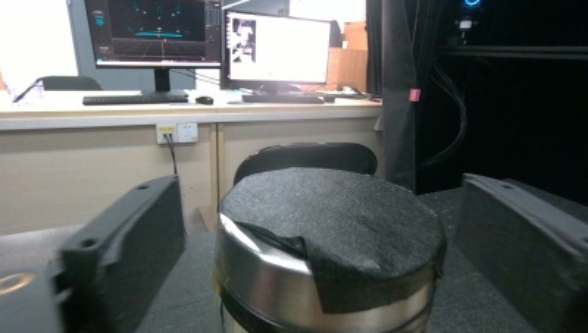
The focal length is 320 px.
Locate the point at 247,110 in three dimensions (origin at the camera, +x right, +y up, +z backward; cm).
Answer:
(-21.4, 25.7, -147.0)

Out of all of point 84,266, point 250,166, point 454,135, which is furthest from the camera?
point 454,135

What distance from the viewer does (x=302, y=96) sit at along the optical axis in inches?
70.84

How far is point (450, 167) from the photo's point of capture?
4.903 ft

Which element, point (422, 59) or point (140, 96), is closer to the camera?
point (422, 59)

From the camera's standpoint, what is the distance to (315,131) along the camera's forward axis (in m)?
1.672

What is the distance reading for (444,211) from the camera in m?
0.321

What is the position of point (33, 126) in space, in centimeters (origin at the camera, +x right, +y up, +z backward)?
(-94.0, 14.3, -112.4)

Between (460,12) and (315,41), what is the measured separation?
74.8cm

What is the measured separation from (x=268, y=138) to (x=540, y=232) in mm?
1523

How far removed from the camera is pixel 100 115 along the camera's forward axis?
3.990 feet

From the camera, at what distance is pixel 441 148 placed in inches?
58.41

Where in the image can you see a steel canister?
[328,285]

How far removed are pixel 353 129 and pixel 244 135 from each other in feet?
2.039

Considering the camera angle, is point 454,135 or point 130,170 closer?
point 130,170

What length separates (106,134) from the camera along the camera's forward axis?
124.7 cm

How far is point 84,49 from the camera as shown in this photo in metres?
3.630

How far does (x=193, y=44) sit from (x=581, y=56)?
1.532 meters
